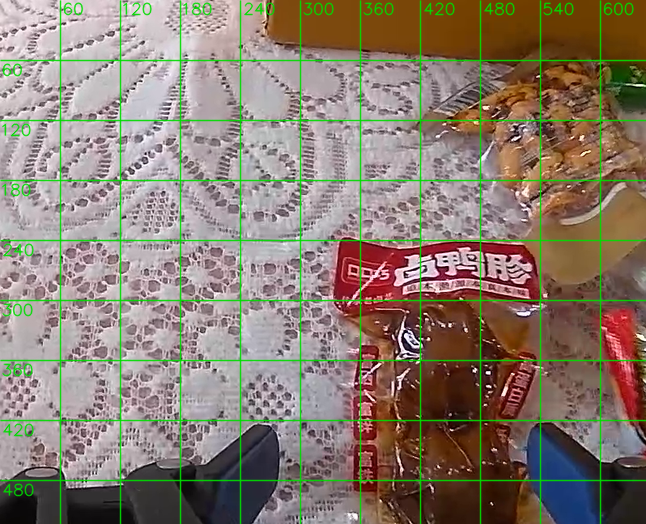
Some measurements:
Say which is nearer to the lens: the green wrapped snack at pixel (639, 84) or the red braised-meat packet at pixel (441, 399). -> The red braised-meat packet.
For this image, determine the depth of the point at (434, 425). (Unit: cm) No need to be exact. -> 16 cm.
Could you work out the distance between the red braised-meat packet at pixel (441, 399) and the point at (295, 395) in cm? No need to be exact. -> 4 cm.
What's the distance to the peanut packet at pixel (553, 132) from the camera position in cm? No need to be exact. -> 21 cm.
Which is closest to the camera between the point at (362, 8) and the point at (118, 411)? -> The point at (118, 411).
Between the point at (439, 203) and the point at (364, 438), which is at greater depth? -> The point at (439, 203).
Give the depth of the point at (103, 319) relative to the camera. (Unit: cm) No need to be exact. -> 18 cm.
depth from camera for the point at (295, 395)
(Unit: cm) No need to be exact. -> 18 cm.
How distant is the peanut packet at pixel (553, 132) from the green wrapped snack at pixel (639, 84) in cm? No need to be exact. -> 8 cm.
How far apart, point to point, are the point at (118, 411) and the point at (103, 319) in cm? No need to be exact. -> 3 cm.
